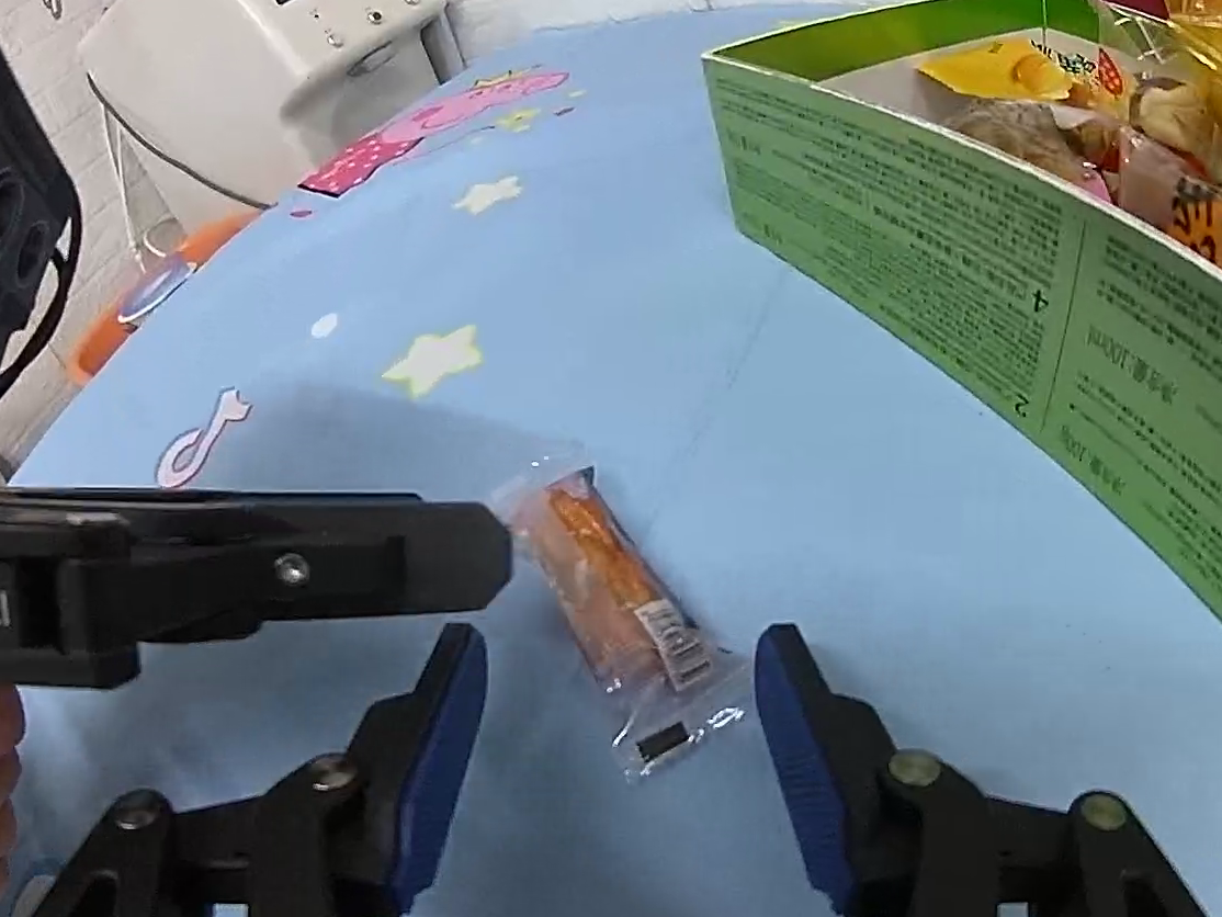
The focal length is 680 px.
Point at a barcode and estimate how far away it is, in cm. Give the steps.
Position in the image: (685, 654)
Endpoints: (655, 601), (697, 681)
Size in the image = sqrt((697 - 655)^2 + (681 - 601)^2) = 90 px
Physical size: about 1.8 cm
Depth = focal length * physical size / size in the image = 680 * 1.8 / 90 = 13.6 cm
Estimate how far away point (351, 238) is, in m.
0.335
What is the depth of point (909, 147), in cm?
12.9
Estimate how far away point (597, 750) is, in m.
0.127
